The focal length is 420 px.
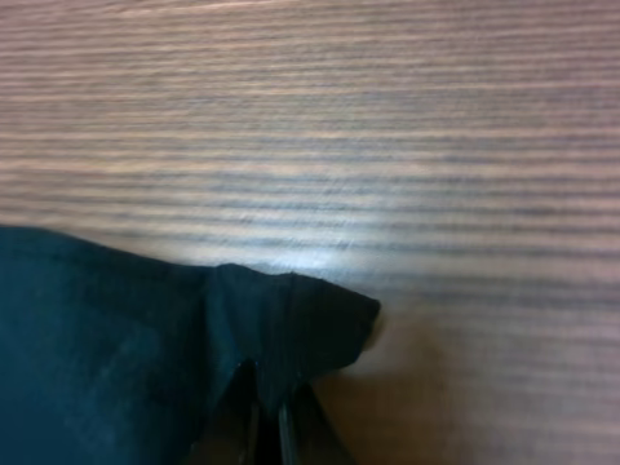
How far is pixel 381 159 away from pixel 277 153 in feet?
0.09

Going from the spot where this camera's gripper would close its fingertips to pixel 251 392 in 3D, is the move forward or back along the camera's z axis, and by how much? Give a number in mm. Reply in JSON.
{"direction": "back", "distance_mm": 19}

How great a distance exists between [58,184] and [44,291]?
0.03 metres

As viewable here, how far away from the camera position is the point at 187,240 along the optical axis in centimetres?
11.3

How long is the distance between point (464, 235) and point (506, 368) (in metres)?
0.03

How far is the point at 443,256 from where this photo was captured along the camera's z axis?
0.11m

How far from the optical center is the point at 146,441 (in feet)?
0.33

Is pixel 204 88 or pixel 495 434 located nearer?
pixel 495 434

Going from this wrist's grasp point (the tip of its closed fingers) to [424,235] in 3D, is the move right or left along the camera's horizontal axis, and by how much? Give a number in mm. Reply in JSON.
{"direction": "right", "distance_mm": 39}

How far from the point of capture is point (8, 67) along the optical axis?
0.13 m

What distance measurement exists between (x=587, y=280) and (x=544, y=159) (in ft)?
0.10

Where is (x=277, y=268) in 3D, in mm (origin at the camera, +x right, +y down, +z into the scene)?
(-9, 9, 110)

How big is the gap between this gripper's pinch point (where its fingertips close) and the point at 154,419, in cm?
3.3

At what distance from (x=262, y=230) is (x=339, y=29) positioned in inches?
2.57

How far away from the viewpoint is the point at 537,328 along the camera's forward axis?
103mm

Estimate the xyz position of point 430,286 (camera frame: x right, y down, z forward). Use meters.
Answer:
(0.029, 0.013, 0.106)

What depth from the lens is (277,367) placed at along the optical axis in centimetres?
8.8

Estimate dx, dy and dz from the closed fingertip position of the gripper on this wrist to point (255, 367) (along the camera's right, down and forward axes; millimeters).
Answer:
(-2, -6, -7)

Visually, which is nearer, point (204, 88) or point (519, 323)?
point (519, 323)

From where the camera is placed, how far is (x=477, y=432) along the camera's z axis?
0.10 metres

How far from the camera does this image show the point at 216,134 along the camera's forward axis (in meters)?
0.12

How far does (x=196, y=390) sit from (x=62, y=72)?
109mm

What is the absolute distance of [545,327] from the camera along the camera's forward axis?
0.338 ft

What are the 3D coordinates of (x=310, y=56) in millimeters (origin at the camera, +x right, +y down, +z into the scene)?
(0, -52, 124)

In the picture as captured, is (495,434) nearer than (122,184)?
Yes
